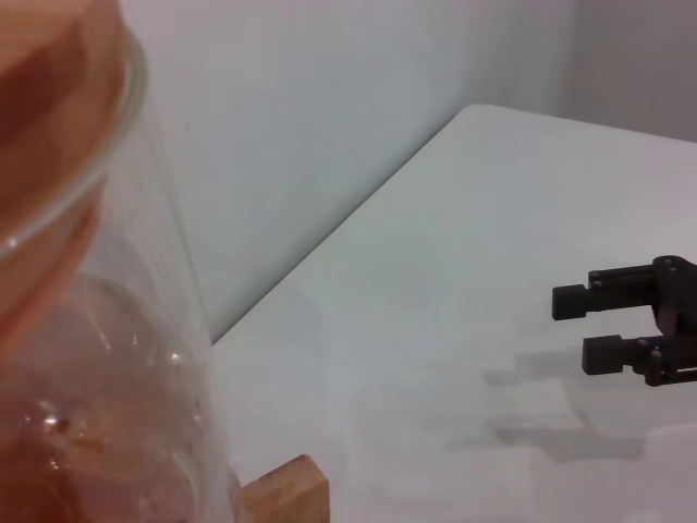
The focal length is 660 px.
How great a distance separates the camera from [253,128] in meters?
0.49

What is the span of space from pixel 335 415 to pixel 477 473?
99mm

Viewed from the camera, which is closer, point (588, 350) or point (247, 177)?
point (588, 350)

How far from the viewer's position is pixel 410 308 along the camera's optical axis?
528 millimetres

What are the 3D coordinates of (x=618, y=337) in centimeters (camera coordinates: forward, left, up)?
(35.3, -14.6, -3.8)

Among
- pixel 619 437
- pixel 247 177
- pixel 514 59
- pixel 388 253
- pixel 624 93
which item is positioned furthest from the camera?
pixel 624 93

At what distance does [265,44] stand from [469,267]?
247mm

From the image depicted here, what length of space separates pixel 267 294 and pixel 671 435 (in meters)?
0.31

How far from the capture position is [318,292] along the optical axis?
0.55 meters

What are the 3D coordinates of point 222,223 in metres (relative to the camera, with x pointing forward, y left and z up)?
(0.492, 0.088, 0.030)

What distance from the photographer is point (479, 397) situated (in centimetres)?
45.6

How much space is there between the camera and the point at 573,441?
0.42 m

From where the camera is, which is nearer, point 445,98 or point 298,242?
point 298,242

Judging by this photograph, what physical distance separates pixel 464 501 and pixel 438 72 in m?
0.47

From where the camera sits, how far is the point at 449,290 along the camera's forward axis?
1.785 feet

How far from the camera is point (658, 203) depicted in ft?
2.07

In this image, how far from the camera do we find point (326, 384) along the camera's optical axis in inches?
18.49

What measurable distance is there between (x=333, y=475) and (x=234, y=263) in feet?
0.61

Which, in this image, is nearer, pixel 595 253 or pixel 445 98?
pixel 595 253

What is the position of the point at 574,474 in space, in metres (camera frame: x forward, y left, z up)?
(0.406, -0.141, -0.128)

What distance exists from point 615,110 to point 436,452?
0.82m

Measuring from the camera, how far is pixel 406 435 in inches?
17.06

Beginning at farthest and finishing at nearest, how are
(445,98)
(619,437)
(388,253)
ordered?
(445,98), (388,253), (619,437)
